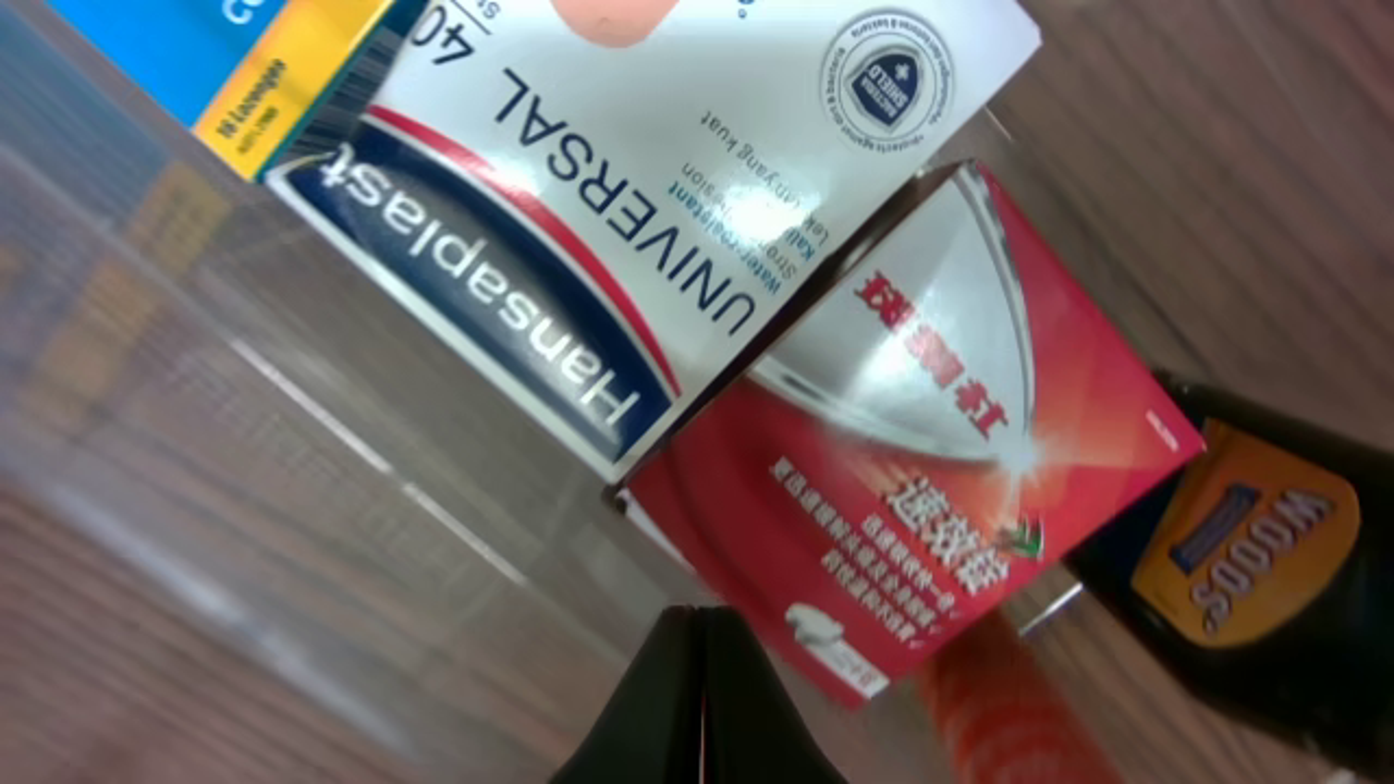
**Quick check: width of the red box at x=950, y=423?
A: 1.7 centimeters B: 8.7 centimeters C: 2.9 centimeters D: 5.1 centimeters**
B

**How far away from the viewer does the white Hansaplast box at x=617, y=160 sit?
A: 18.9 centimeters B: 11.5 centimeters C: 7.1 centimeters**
B

